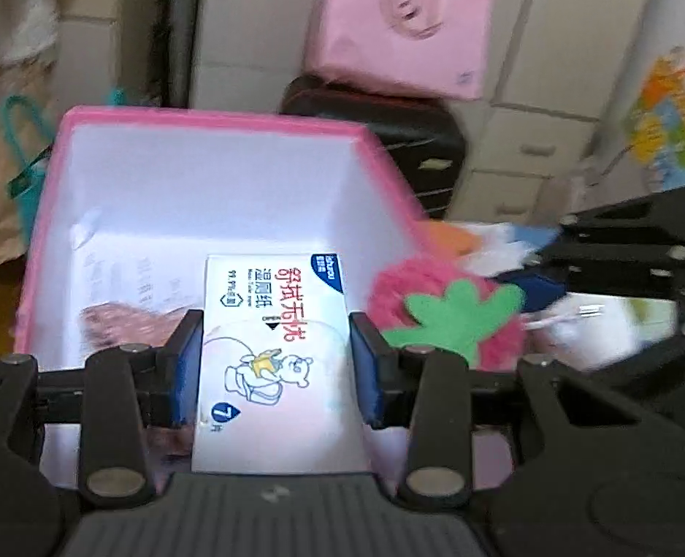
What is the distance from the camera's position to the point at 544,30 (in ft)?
3.517

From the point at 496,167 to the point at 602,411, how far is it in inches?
51.85

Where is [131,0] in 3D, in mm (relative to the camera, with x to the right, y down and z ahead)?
(-453, -599, 1012)

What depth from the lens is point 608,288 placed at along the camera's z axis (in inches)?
7.84

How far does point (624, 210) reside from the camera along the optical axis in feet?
0.666

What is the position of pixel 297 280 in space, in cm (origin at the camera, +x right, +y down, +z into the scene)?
(-1.3, 0.1, 15.8)

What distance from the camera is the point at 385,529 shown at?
0.058 m

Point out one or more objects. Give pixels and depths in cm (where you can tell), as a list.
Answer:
- patterned pink cloth (135, 324): 28.0 cm
- black suitcase (383, 134)
- white tissue pack (275, 353): 14.1 cm
- open pink box (215, 126): 34.1 cm
- pink bag (405, 24): 90.1 cm

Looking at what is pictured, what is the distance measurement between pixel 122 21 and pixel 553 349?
3.516ft

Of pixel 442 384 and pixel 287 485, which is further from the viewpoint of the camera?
pixel 442 384

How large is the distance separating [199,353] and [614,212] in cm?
17.1

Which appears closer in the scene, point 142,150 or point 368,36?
point 142,150

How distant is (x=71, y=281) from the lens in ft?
1.103

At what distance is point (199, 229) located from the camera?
1.299ft

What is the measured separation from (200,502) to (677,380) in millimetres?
135

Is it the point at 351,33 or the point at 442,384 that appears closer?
the point at 442,384

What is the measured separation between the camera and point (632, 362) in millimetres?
140

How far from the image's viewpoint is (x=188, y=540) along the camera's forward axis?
0.171 ft
